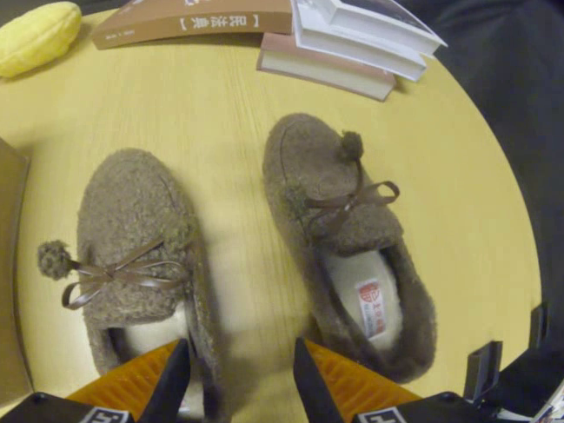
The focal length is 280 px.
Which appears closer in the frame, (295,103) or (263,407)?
(263,407)

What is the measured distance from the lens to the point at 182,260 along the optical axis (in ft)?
0.483

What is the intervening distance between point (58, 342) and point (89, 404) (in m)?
0.150

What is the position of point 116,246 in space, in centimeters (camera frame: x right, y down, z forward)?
(-9.4, 2.1, 14.1)

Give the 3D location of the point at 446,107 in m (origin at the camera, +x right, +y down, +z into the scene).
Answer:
(0.267, -0.197, 0.376)

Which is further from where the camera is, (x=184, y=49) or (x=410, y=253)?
(x=184, y=49)

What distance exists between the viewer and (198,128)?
0.836 ft

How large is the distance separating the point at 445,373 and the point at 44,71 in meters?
0.662

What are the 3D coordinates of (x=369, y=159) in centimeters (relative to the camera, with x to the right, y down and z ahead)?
(9.2, -6.3, 28.5)

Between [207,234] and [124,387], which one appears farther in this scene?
[207,234]

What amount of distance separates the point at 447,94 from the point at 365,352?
1.596 feet

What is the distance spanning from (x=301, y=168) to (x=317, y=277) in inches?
3.13

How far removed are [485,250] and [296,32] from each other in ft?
1.227

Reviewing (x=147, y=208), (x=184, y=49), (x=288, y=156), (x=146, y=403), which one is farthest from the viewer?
(x=184, y=49)

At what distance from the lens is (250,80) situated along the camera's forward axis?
0.972 feet

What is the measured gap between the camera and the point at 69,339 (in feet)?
0.508

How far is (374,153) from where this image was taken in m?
0.291

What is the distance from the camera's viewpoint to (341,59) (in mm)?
292

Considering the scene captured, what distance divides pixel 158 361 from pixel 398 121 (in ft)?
1.206

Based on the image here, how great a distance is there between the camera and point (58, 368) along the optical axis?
0.140m

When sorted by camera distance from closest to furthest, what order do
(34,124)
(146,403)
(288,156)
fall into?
(146,403)
(288,156)
(34,124)

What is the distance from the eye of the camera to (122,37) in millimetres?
267

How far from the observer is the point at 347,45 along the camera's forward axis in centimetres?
27.5
